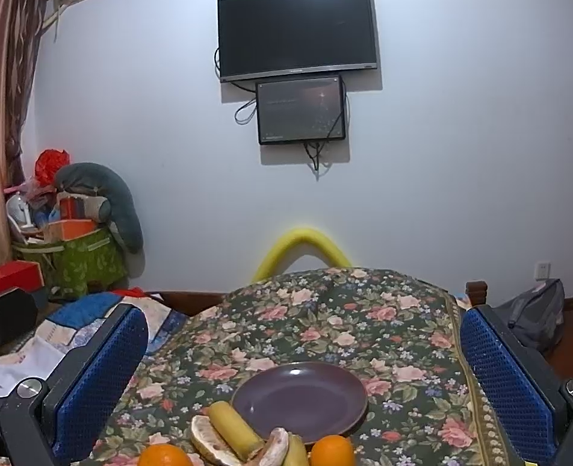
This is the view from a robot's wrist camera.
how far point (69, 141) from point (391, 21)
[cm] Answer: 188.7 cm
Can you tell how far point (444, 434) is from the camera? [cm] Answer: 41.5 cm
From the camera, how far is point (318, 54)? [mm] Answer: 1510 mm
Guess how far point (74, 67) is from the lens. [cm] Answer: 181.1 cm
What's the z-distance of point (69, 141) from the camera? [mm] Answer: 1904 mm
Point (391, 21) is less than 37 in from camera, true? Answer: no
